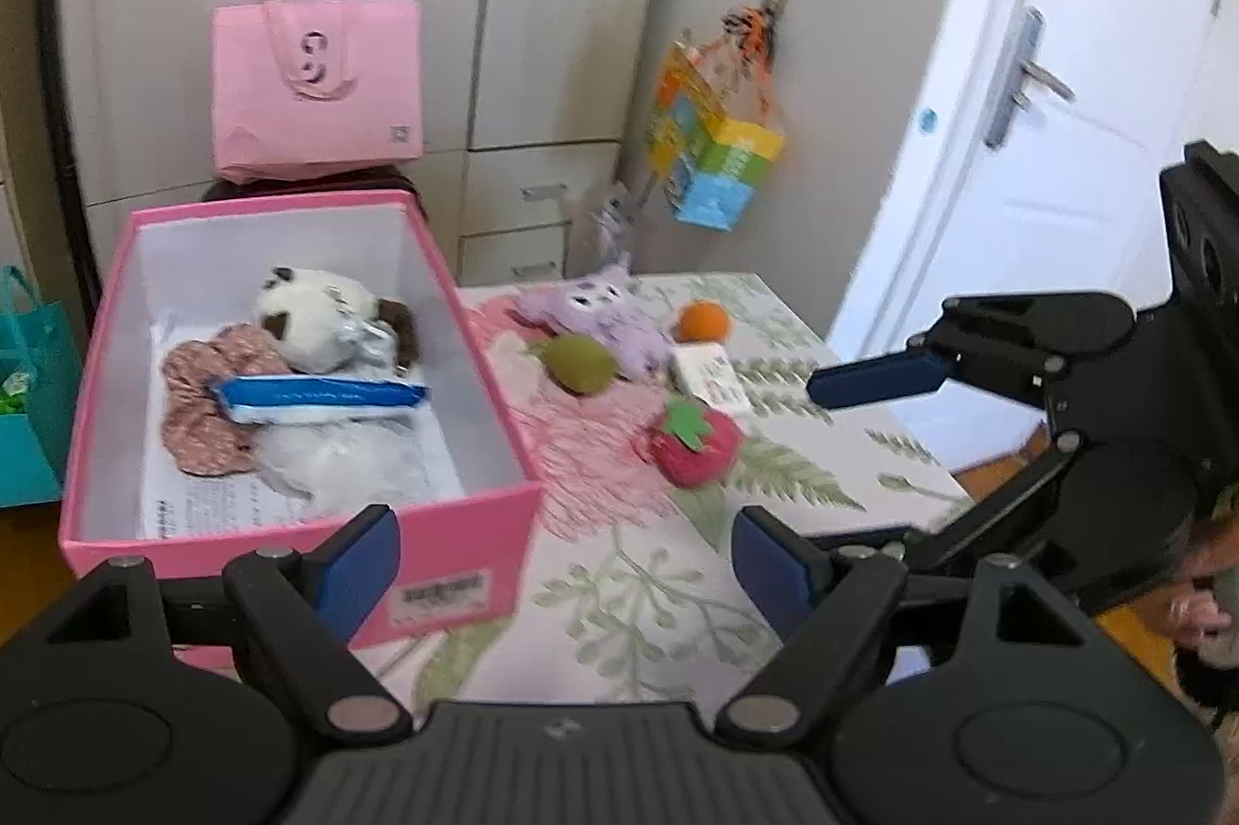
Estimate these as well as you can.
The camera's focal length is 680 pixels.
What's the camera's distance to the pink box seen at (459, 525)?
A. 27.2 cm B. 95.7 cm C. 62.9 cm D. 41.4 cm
A.
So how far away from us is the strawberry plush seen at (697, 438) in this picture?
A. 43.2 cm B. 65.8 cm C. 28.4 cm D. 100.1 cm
A.
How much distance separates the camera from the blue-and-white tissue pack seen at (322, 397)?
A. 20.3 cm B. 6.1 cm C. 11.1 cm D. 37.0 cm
D.
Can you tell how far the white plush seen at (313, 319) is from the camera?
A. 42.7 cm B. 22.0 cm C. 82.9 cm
A.
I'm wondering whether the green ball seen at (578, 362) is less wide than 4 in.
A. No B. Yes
B.
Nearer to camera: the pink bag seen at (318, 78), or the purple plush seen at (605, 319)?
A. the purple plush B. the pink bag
A.
